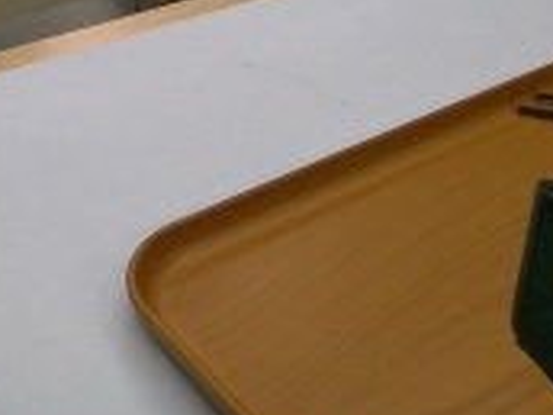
Operator: What's farther from the viewpoint: point (512, 223) or point (310, 381)?
Robot: Point (512, 223)
Operator: Depth of point (397, 226) from the viewer?
Robot: Approximately 27 cm
Operator: Give me the range from the camera to point (117, 400).
Robot: Approximately 20 cm
Operator: Compare the depth of point (81, 352) and point (300, 85); which is closer to the camera?
Robot: Point (81, 352)
Operator: How far is point (310, 94) from point (81, 352)?
Robot: Approximately 21 cm
Operator: What's the z-distance of point (310, 94) from the camera?
Robot: Approximately 38 cm
Operator: Measure the straight-line distance from point (300, 85) to point (117, 400).
Robot: Approximately 23 cm
